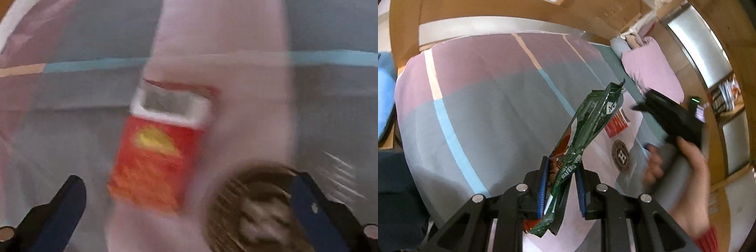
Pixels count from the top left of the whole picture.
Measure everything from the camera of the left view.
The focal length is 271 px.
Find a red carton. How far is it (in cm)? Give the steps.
Pixel: (160, 152)
Opposite edges: (142, 207), (175, 89)
Size in the image = √((175 - 142)² + (207 - 89)²) = 123 px
Actual size ≈ 8.8 cm
Distance = focal length × actual size / size in the image = 271 × 8.8 / 123 = 19.4 cm
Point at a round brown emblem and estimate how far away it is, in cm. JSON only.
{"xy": [257, 222], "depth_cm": 16.7}
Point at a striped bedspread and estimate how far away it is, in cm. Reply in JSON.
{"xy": [221, 16], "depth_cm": 26.0}
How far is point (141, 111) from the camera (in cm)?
19.8
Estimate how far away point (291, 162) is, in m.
0.178
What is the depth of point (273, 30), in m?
0.235
